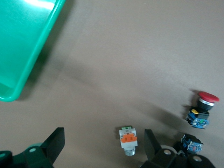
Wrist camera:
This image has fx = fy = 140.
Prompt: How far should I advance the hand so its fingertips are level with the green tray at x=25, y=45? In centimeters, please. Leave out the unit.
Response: 10.6

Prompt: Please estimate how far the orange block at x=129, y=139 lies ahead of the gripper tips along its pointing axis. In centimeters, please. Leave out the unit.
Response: 12.9

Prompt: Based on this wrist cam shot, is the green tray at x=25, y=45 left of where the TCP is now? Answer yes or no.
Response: yes

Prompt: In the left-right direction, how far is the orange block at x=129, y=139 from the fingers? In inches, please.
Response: 1.8 to the right

